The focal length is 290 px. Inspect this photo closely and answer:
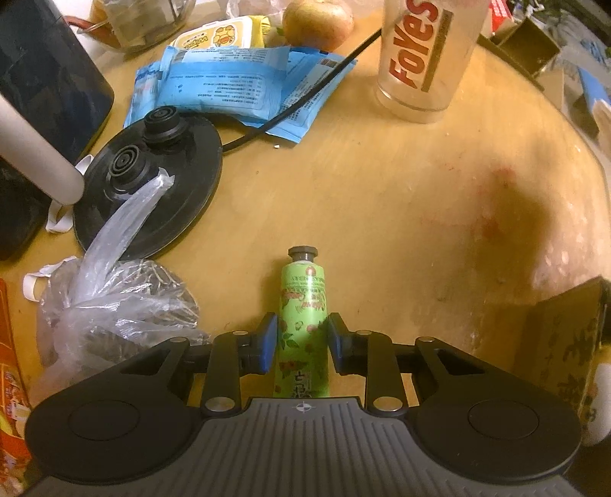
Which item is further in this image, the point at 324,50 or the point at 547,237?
the point at 324,50

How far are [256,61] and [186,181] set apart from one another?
0.11 meters

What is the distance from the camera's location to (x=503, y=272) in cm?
16.2

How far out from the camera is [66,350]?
0.367 ft

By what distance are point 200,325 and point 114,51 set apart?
0.43 meters

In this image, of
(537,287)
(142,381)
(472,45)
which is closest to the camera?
(142,381)

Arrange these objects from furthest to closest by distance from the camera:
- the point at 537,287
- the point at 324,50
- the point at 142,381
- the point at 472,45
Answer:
the point at 324,50, the point at 537,287, the point at 472,45, the point at 142,381

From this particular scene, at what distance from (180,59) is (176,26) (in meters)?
0.22

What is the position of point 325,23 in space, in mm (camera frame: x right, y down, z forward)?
(22, -216, 198)

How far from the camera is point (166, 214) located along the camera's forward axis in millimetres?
170

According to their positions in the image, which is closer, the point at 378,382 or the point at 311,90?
the point at 378,382

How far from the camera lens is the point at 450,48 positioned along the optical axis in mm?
132

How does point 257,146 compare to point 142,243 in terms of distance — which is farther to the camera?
point 257,146

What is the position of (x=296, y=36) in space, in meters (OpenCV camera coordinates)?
(-0.006, -0.213, 0.217)

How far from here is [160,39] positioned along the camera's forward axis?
0.29 m

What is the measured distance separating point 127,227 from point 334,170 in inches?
5.56

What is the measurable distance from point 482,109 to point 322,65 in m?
0.17

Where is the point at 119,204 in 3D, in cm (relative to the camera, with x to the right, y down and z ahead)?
(-13.2, -3.7, 17.2)

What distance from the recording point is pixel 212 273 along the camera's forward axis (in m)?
0.17

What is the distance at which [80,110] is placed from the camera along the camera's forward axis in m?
0.19

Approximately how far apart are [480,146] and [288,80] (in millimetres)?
174

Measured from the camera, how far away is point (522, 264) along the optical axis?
0.534ft

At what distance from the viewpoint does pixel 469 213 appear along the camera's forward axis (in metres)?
0.18
